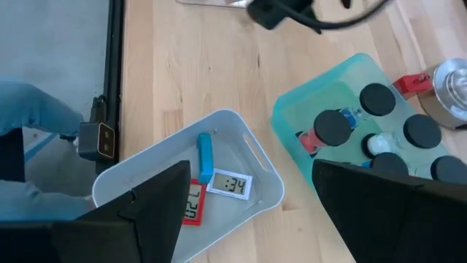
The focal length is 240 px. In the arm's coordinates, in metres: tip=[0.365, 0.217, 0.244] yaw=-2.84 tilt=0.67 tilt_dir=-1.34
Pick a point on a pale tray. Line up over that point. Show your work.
Pale tray: at (249, 150)
Going straight down, the gripper lands at: (229, 195)
Offset right in the image: about 0.026 m
Offset up in the image: about 0.060 m
Image right, in the arm's axes = (cos(yaw), sin(yaw)) = (cos(-2.84), sin(-2.84)) = (-0.955, -0.297)
Image up, in the arm's axes = (-sin(yaw), cos(yaw)) = (0.297, -0.955)
Move = offset right * image right + offset up * image up = 0.026 * (-0.955, -0.297) + 0.060 * (0.297, -0.955) = (-0.007, -0.065) m
Goal = tip + move = (0.365, 0.217) + (-0.007, -0.065) = (0.358, 0.152) m
Distance to move = sqrt((-0.007)^2 + (-0.065)^2) = 0.065 m
Already lined up (within 0.02 m)? 0.065 >= 0.02, so no
